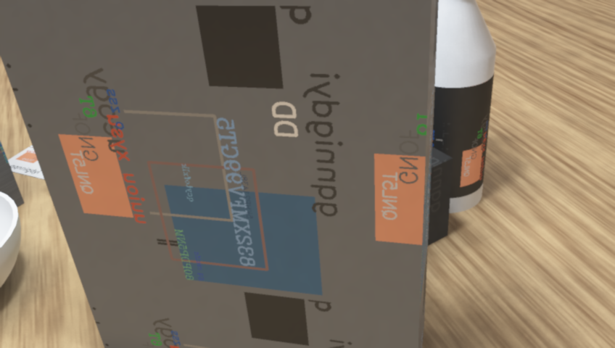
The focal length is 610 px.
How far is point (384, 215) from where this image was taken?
0.293m

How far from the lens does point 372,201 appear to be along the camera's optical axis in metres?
0.290

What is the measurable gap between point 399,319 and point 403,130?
115 mm

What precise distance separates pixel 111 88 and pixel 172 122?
0.033 m

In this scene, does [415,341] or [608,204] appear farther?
[608,204]

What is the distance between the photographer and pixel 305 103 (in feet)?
0.887

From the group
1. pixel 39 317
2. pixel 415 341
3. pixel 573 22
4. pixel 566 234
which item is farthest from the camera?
pixel 573 22

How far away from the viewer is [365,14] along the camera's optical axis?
0.795 feet

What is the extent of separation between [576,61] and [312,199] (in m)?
0.571

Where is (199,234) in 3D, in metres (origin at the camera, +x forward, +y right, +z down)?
(0.329, -0.058, 0.032)

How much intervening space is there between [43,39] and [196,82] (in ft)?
0.248

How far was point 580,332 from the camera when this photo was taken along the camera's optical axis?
1.281 ft

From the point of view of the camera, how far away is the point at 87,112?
11.89 inches

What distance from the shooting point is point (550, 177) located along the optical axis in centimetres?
53.9

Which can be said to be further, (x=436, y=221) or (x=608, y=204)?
(x=608, y=204)

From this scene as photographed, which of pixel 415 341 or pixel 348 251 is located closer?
pixel 348 251

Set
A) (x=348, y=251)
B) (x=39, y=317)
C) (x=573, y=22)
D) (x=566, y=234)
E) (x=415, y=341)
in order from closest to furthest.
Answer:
(x=348, y=251) → (x=415, y=341) → (x=39, y=317) → (x=566, y=234) → (x=573, y=22)

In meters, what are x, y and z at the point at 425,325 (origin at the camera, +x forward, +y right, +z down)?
(0.404, 0.078, 0.100)

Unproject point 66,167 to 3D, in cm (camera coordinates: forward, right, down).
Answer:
(32.5, -12.8, -0.4)

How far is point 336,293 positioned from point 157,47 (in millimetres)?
156

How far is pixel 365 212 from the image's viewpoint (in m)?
0.295

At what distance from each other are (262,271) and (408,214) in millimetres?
90

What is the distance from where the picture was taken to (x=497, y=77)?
720 millimetres
